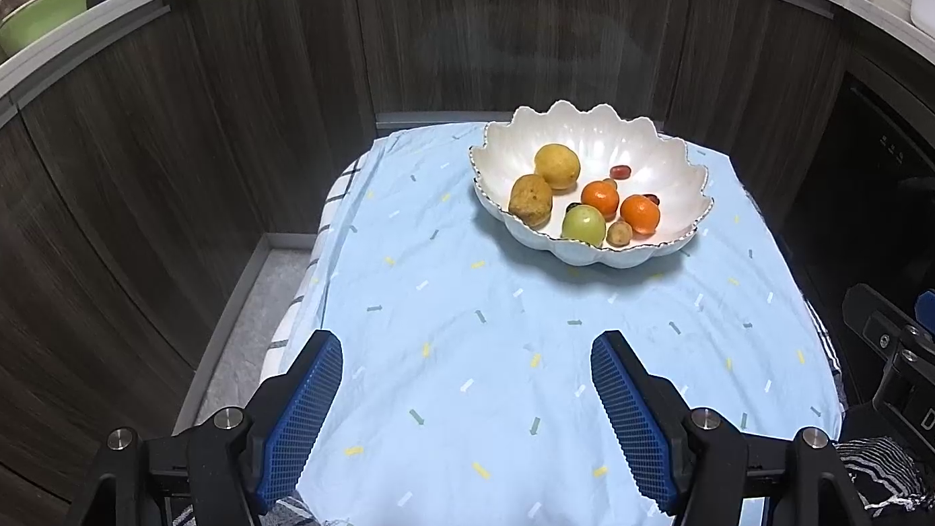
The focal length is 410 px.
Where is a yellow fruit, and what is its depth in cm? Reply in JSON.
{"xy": [555, 161], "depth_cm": 46.9}
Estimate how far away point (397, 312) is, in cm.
38.1
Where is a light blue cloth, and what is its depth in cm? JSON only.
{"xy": [469, 467], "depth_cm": 27.2}
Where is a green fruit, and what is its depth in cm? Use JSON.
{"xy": [585, 224], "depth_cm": 40.6}
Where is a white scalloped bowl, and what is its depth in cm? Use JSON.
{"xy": [604, 139], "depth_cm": 53.5}
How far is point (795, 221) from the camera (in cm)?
76.2
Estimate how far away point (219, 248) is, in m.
0.84
